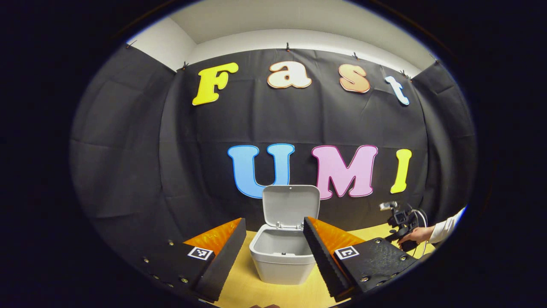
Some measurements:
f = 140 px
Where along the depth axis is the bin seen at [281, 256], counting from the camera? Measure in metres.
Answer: 0.273 m.
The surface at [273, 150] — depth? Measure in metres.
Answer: 0.647 m.
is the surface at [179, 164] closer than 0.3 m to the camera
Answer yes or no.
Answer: No.
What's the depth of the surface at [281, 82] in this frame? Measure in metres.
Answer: 0.628 m.
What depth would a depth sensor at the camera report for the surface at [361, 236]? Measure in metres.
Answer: 0.582 m.
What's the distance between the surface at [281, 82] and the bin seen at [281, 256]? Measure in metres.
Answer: 0.835 m.
